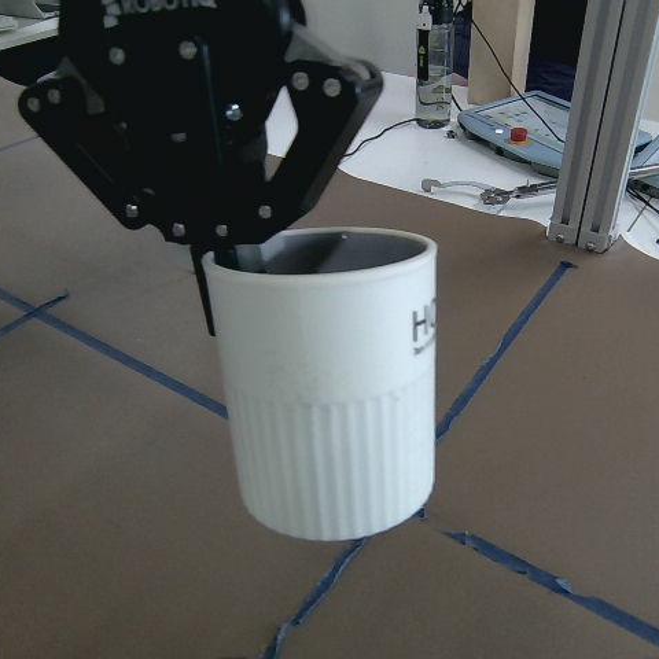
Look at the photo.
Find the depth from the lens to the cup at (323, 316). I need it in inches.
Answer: 7.5 in.
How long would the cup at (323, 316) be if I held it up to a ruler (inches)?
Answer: 4.4 in.
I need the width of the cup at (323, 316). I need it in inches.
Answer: 2.8 in.
